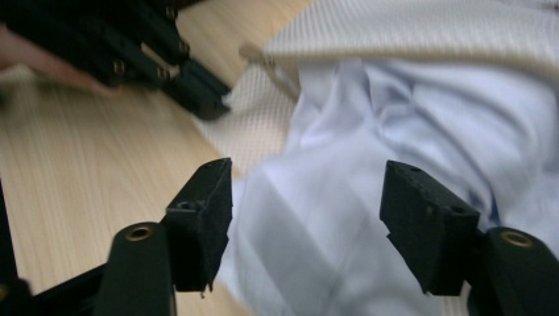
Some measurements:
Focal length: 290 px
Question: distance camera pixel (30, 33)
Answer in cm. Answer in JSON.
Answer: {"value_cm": 13.8}

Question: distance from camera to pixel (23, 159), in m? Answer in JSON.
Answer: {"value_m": 0.217}

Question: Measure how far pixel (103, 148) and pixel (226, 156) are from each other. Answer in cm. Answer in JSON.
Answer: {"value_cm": 9.7}

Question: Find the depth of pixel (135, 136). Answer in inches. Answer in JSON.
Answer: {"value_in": 8.5}

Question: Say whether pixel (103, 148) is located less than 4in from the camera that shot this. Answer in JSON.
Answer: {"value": false}

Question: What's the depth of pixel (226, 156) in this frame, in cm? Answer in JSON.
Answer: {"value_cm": 20.0}

